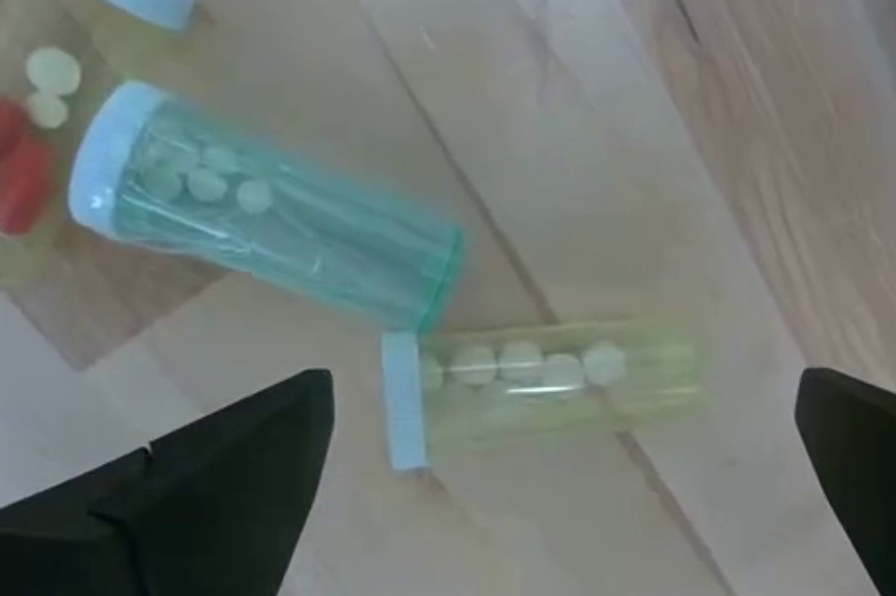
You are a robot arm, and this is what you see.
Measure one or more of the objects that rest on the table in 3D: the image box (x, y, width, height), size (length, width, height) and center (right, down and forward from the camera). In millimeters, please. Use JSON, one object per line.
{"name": "teal object", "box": [69, 81, 394, 249], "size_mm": [62, 24, 26], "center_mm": [-28, -14, 118]}

